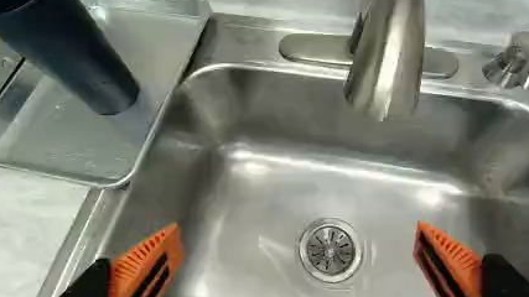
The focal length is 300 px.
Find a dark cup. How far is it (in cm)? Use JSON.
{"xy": [60, 38], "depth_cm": 29.2}
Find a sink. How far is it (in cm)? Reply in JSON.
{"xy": [242, 239], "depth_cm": 54.4}
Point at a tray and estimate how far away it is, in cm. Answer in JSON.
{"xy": [60, 137], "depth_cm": 39.2}
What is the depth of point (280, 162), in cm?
59.4
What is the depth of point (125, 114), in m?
0.405
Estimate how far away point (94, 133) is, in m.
0.393
